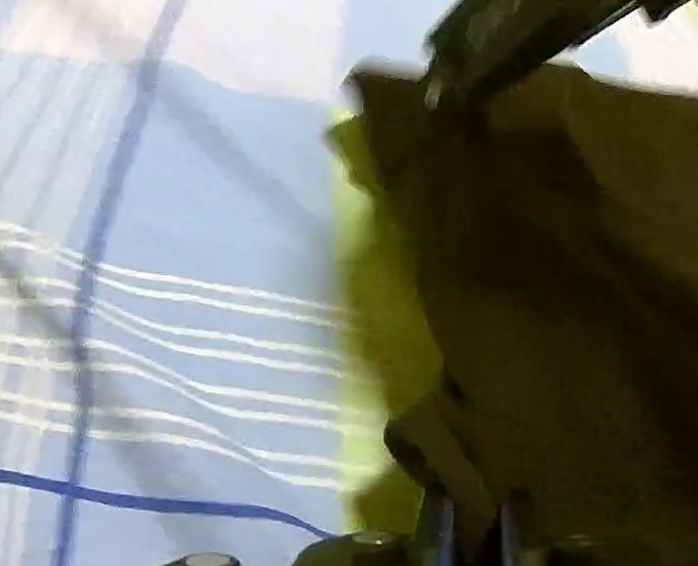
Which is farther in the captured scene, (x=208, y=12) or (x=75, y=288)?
(x=208, y=12)

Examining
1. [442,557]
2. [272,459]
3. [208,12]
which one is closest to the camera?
[442,557]

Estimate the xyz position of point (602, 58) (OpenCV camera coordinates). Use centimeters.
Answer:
(12.2, -11.5, 36.0)

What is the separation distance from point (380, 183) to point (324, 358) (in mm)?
71

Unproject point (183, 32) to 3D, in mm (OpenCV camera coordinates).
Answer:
(-70, -102, 299)

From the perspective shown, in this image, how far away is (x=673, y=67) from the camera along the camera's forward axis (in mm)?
377

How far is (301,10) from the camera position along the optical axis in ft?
1.056

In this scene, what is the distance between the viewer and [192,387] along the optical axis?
0.210 m

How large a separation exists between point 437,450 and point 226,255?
0.314ft

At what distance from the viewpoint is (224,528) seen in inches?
7.38

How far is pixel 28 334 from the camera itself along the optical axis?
20.8cm

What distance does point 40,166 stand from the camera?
245 mm

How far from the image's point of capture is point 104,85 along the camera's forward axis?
0.274 m

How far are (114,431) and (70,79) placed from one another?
0.146m

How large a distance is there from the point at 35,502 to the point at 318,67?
196mm

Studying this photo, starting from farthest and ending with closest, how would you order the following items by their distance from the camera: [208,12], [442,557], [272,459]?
[208,12] > [272,459] > [442,557]

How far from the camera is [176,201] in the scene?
247 millimetres

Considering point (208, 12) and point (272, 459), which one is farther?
point (208, 12)

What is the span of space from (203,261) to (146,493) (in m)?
0.076

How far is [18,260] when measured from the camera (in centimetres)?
22.2

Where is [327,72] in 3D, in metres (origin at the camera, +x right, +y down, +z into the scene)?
(-0.011, -0.084, 0.300)
